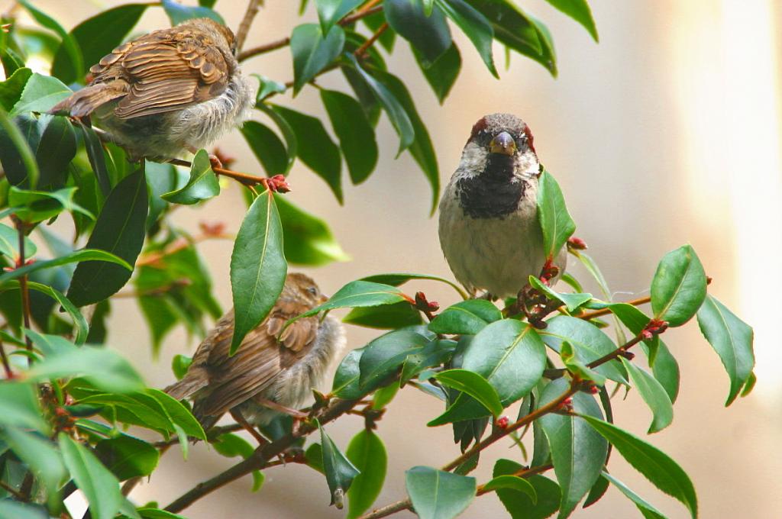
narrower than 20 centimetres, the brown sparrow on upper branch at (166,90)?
yes

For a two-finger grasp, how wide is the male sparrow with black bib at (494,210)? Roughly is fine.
6 centimetres

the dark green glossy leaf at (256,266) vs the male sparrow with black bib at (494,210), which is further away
the male sparrow with black bib

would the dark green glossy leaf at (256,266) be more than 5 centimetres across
no

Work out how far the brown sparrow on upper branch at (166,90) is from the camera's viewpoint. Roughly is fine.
75 centimetres

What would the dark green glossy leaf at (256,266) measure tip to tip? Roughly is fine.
8 centimetres

